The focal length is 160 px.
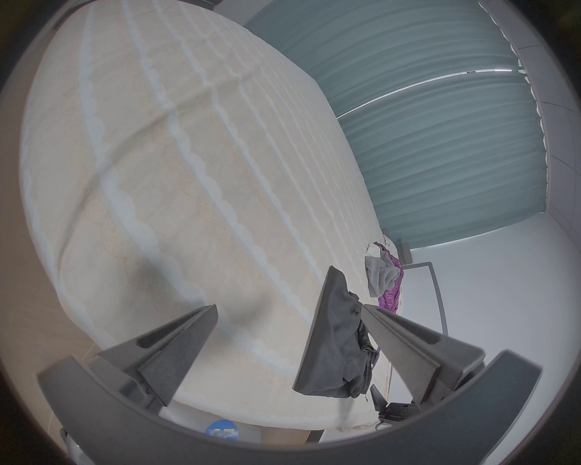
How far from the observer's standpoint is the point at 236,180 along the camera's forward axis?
17.1 centimetres

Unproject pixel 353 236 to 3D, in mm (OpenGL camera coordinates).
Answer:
(207, -13, -490)

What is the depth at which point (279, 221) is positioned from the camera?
0.713ft

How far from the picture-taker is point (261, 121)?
0.230 m

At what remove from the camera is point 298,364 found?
0.575 ft

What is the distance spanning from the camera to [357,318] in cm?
33.4

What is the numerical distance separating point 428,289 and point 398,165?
1.208 metres

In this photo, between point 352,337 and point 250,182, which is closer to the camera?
point 250,182

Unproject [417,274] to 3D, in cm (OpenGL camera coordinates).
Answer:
(129.1, -42.5, -128.4)

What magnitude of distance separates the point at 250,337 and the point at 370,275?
51.6 centimetres

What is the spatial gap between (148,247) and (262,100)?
1.021 feet

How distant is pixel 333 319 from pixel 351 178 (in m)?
0.656

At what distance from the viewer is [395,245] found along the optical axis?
1.724 meters

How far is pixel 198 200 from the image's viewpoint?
0.428ft

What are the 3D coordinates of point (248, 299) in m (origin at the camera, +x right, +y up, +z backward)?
(-0.041, -0.069, -0.150)

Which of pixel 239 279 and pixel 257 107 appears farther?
pixel 257 107

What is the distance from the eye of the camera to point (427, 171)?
45.25 inches

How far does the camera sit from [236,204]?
165 millimetres

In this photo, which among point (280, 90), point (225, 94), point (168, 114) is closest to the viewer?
point (168, 114)

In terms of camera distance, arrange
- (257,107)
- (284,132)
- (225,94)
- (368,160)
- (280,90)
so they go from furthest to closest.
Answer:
(368,160) → (280,90) → (284,132) → (257,107) → (225,94)

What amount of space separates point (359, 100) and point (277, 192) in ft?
5.162

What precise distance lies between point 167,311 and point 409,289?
1.715m

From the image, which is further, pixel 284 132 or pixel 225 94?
pixel 284 132
